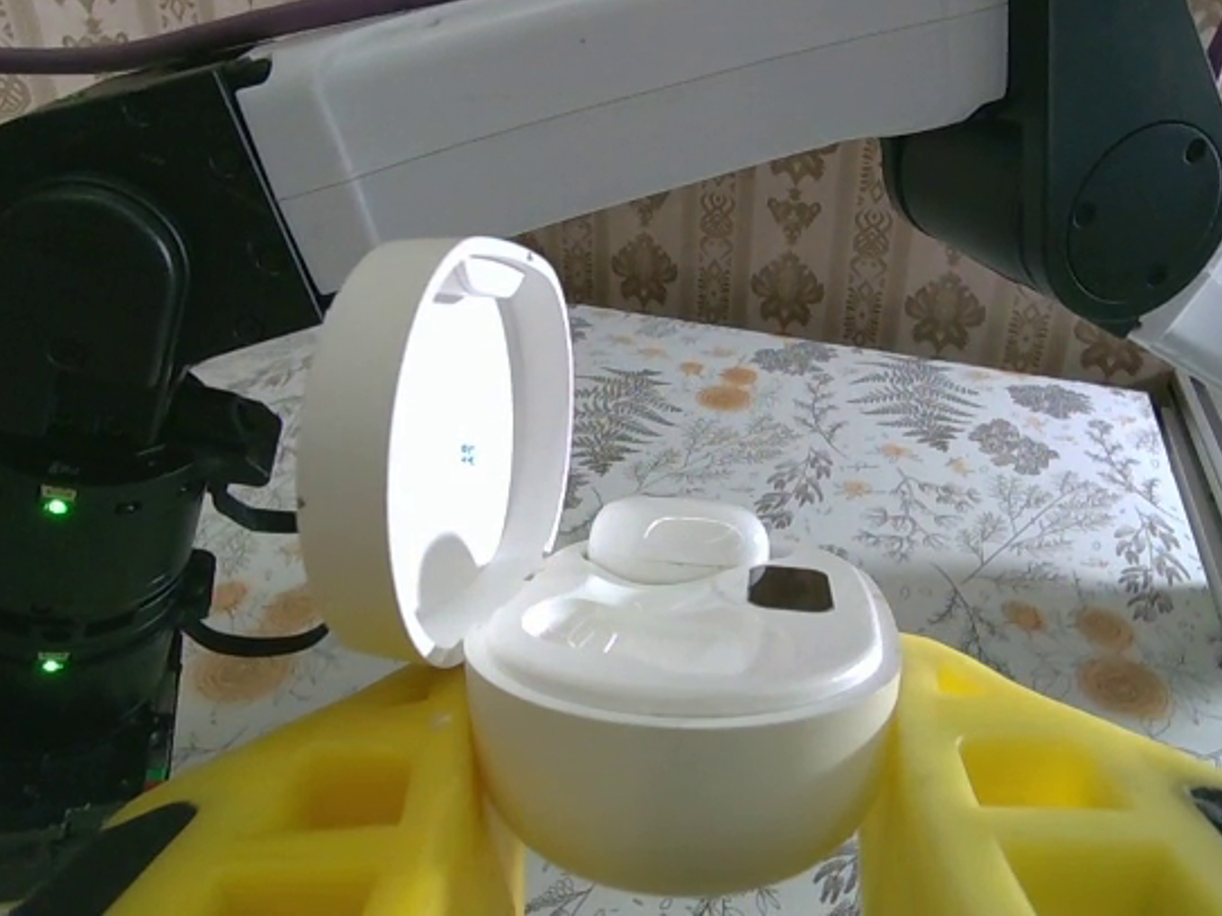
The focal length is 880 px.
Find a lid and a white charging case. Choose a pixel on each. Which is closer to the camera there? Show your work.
Lid: at (433, 453), depth ~ 8.6 cm
White charging case: at (678, 737), depth ~ 6.2 cm
Comparison: 6.2 < 8.6
Closer to the camera: white charging case
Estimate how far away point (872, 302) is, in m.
0.782
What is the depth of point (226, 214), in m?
0.185
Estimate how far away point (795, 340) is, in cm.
75.0
